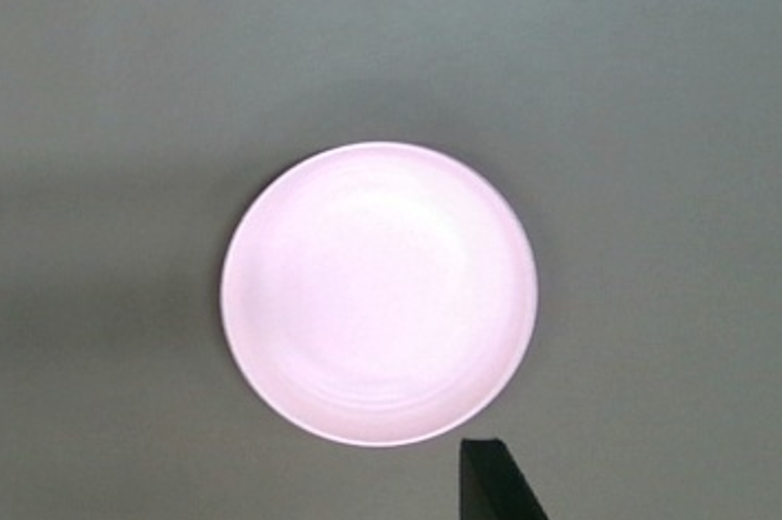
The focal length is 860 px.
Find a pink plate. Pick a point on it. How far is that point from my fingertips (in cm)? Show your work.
Where the fingertips would meet: at (208, 456), depth ≈ 16.4 cm
Pink plate: at (379, 264), depth ≈ 55.7 cm
Forward = object depth - fingertip depth = 55.7 - 16.4 = 39.3 cm
Right of the fingertips ≈ 8.6 cm
Down from the fingertips ≈ 1.8 cm
Straight-line distance = sqrt(forward^2 + right^2 + down^2) = sqrt(39.3^2 + 8.6^2 + 1.8^2) = 40.3 cm
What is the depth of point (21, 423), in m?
0.58
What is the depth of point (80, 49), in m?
0.56
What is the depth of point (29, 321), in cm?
57.6
